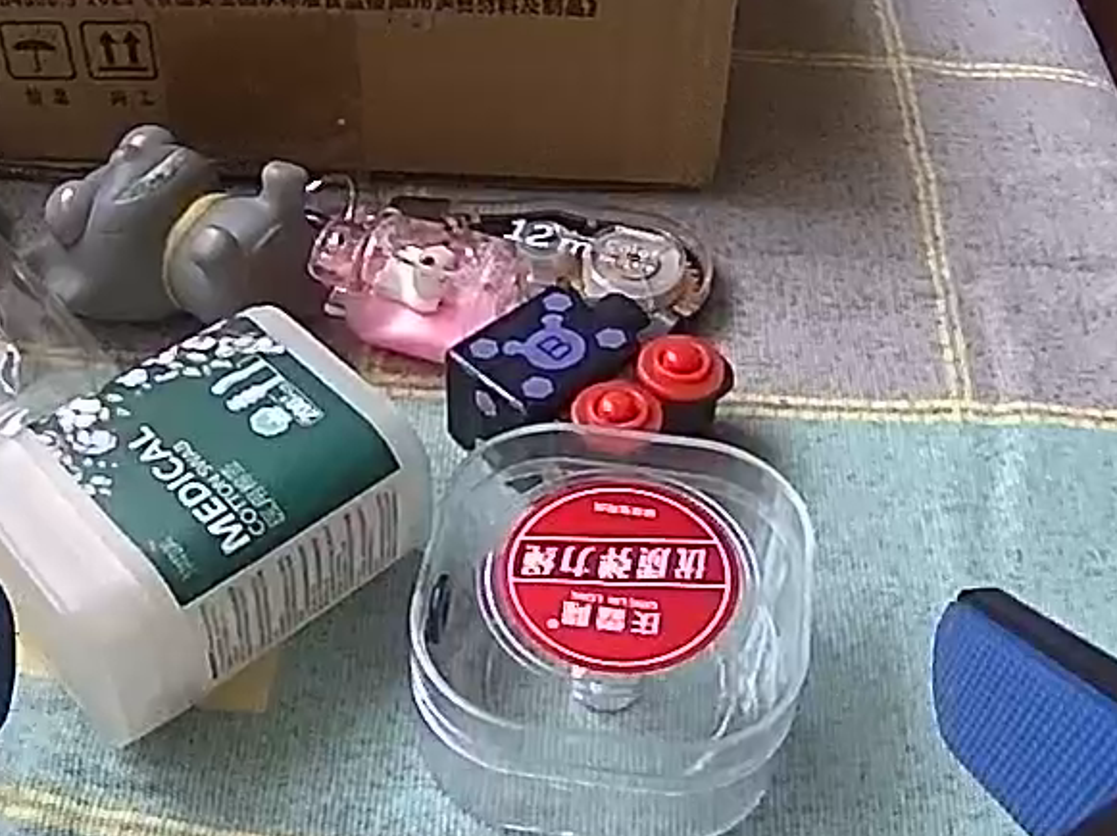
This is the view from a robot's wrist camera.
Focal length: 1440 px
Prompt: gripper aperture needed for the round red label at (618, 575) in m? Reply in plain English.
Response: The round red label at (618, 575): about 0.047 m.

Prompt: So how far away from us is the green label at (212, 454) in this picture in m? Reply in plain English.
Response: About 0.280 m.

